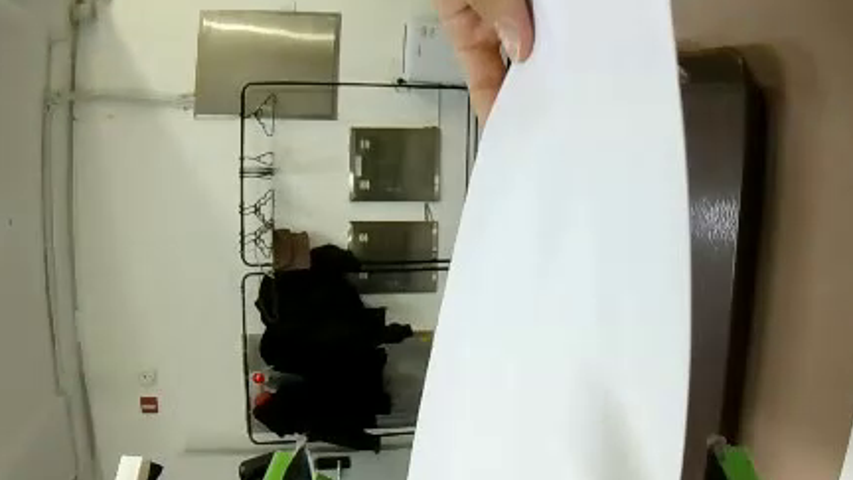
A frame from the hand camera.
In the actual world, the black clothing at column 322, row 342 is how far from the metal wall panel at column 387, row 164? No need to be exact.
About 111 cm.
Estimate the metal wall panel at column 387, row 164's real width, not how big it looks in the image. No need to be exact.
About 53 cm.
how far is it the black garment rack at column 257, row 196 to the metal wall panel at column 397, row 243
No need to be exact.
About 89 cm.
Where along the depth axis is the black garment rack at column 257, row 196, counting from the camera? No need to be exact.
About 398 cm.
